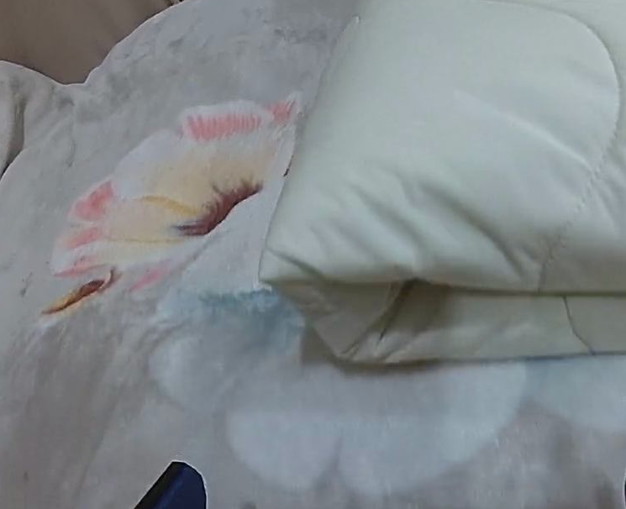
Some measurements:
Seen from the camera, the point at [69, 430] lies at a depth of 19.4 cm.
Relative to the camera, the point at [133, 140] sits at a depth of 38.1 cm.
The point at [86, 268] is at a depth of 29.2 cm.
